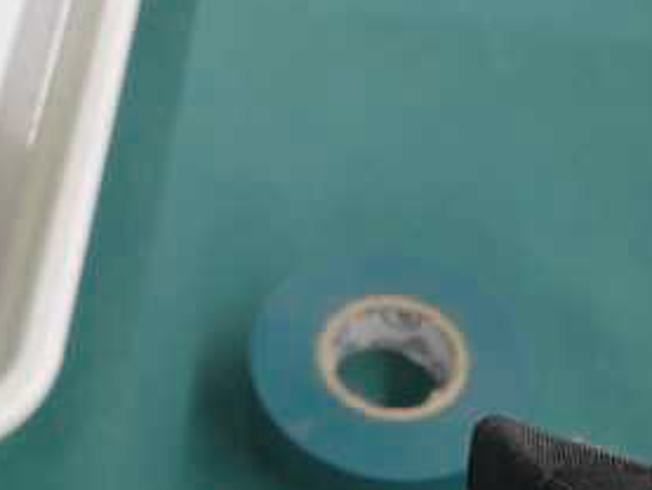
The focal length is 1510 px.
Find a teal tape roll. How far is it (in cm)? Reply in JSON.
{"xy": [368, 455], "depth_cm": 35.9}
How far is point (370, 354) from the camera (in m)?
0.392
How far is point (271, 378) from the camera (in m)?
0.371
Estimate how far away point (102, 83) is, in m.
0.389
